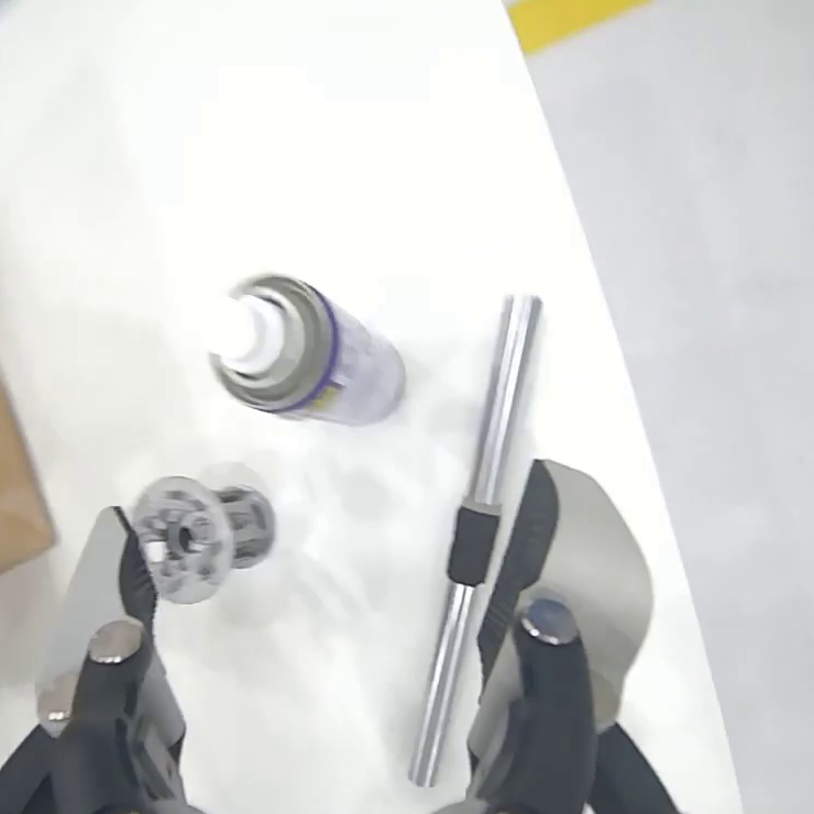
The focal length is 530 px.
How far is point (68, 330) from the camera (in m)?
0.332
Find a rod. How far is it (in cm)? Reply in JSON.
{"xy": [479, 517], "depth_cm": 22.9}
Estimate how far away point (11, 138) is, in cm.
33.5
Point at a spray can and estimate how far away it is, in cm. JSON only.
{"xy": [288, 351], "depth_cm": 16.6}
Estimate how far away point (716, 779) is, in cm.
21.5
